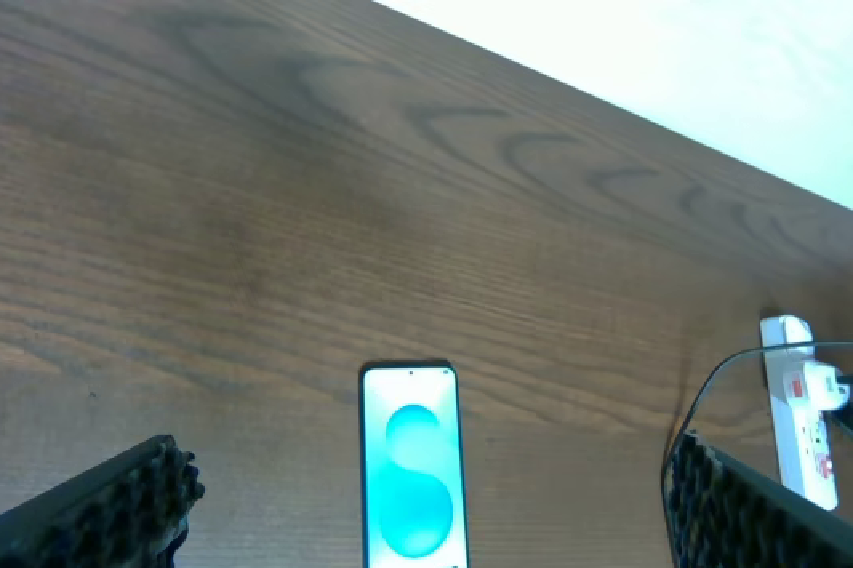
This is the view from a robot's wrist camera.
Looking down the gripper's axis, the fingertips are behind the phone @ x=410, y=431 by 8 inches.
